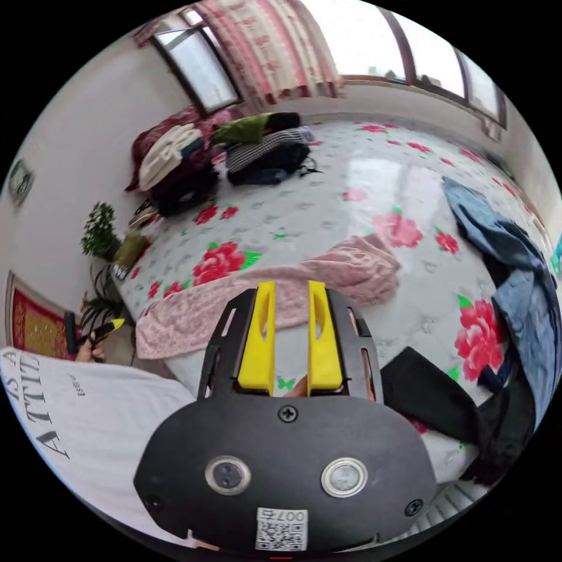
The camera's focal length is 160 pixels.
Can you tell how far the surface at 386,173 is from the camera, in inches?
roughly 21.9 inches
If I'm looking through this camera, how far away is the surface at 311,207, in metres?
roughly 0.570 metres
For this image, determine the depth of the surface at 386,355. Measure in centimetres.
roughly 30.6 centimetres
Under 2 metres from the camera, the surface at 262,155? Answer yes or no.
yes
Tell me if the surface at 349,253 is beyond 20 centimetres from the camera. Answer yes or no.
yes
